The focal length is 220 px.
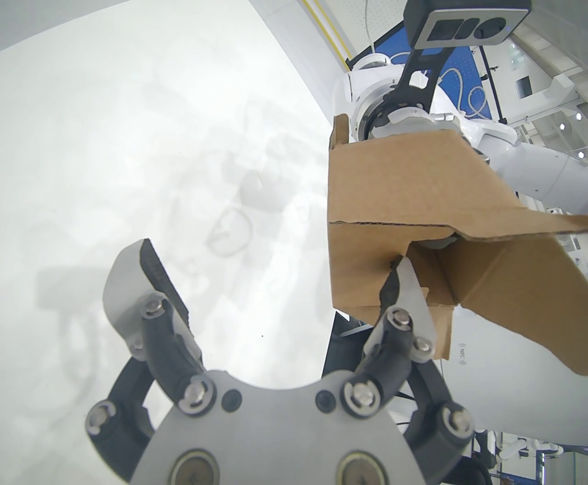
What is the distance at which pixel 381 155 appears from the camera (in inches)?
5.02

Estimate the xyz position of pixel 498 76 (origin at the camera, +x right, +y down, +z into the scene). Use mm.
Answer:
(3324, -2601, 2994)

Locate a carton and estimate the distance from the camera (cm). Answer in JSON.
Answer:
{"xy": [389, 197], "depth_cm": 10.3}

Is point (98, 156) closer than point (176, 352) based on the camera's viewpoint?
No

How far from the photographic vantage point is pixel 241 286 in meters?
0.319

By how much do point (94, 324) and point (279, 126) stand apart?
1.443ft

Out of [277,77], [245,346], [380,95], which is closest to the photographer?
[380,95]

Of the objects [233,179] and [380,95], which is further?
[233,179]

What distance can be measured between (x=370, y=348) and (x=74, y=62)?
375 millimetres

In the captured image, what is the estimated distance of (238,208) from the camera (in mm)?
338

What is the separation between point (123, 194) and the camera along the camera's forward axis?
23.3 cm

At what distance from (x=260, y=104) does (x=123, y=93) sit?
0.793 feet

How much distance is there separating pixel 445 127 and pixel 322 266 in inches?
12.96

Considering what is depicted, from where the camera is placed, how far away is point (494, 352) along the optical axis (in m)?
0.347

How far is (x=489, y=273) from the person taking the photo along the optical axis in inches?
4.27

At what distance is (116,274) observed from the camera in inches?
3.48

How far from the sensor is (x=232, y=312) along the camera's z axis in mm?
301

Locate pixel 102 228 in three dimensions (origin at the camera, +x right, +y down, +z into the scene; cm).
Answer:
(-17.9, -1.8, 21.4)
